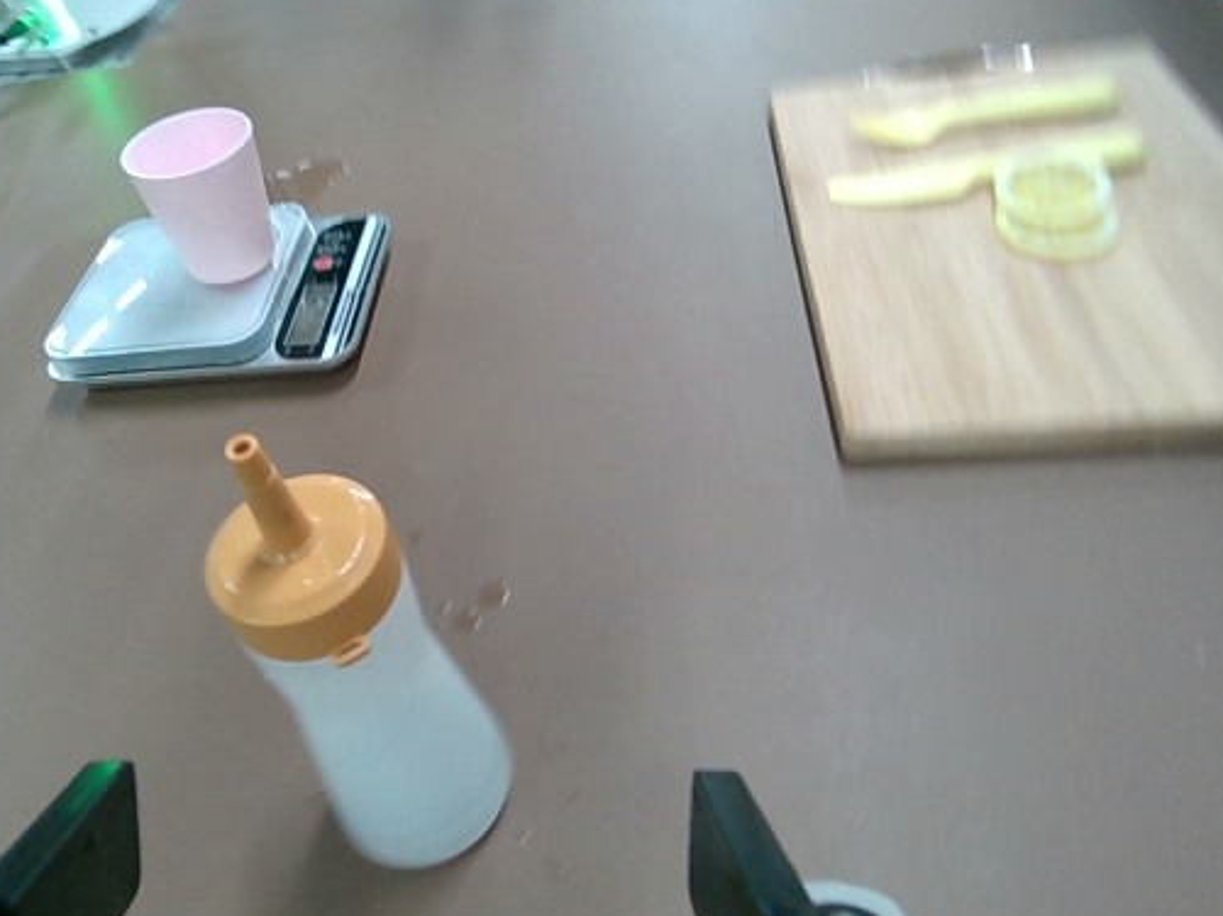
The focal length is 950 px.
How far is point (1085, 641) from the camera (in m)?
0.368
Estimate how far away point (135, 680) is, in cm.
44.1
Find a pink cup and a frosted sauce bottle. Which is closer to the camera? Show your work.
Pink cup: at (194, 164), depth ≈ 55.9 cm
Frosted sauce bottle: at (313, 587), depth ≈ 25.1 cm
Comparison: 25.1 < 55.9
Closer to the camera: frosted sauce bottle
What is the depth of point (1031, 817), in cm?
32.9
